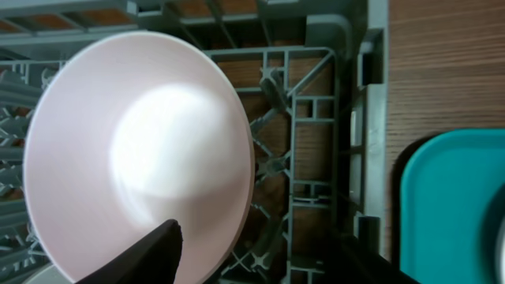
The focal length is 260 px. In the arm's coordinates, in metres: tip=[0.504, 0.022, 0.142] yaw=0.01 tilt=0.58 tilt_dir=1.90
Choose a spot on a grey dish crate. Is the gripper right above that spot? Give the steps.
Grey dish crate: at (316, 118)
Spot straight below the gripper: (282, 194)
Error right in the picture: about 0.030 m
Error up in the picture: about 0.065 m
Picture right, in the arm's axes = (cos(yaw), sin(yaw)) = (cos(0.01), sin(0.01)) = (1.000, 0.010)
Picture up, in the arm's axes = (-sin(yaw), cos(yaw)) = (-0.010, 1.000)
Move = error right * picture right + error up * picture up = 0.030 * (1.000, 0.010) + 0.065 * (-0.010, 1.000) = (0.029, 0.065) m
Goal = tip + move = (0.504, 0.022) + (0.029, 0.065) = (0.533, 0.087) m
Length of the move = sqrt(0.029^2 + 0.065^2) = 0.071 m
Lined up (within 0.02 m)? 0.071 >= 0.02, so no
